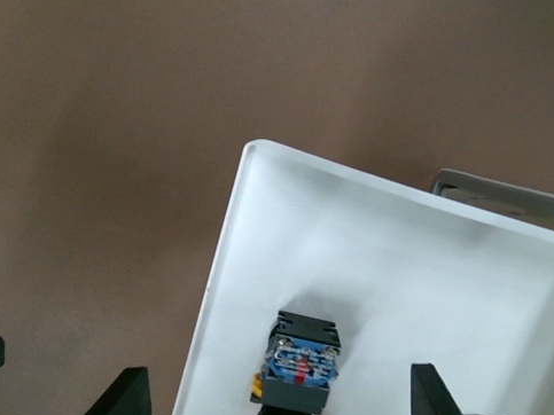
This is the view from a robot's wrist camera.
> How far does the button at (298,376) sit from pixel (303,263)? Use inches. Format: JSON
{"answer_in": 2.3}
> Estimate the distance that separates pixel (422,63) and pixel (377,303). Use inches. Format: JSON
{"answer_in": 10.7}
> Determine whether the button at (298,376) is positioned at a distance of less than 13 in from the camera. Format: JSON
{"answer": true}
